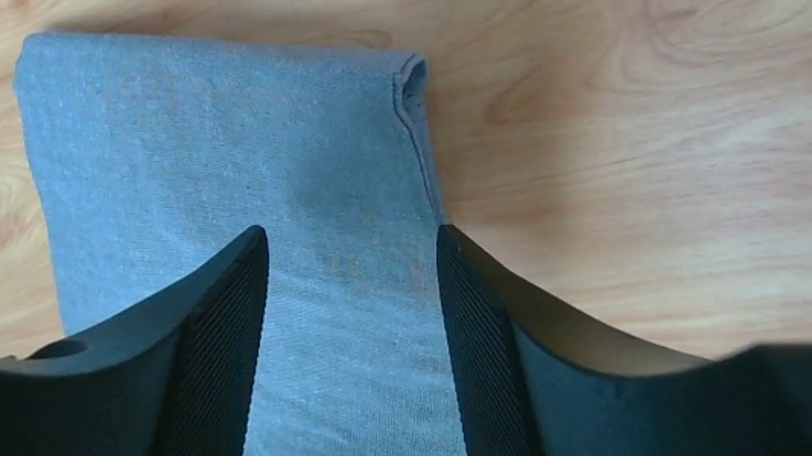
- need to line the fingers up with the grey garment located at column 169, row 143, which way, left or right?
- From what I can see, left.
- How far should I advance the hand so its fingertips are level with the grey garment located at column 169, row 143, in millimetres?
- 33 millimetres more.
